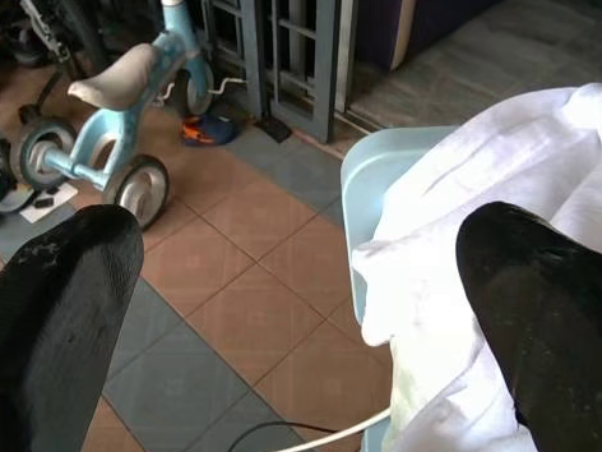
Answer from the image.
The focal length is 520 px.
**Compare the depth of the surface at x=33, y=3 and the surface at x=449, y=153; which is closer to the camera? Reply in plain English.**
The nearer one is the surface at x=449, y=153.

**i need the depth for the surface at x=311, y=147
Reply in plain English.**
Approximately 1.275 m.

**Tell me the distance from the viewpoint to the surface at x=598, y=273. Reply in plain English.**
Approximately 0.071 m.

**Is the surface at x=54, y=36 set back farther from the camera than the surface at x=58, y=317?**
Yep.

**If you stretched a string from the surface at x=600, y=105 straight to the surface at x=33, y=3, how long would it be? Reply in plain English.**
About 1.362 m apart.

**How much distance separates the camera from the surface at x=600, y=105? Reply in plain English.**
Roughly 0.294 m.

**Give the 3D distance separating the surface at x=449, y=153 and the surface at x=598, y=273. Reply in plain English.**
Best guess: 0.243 m.

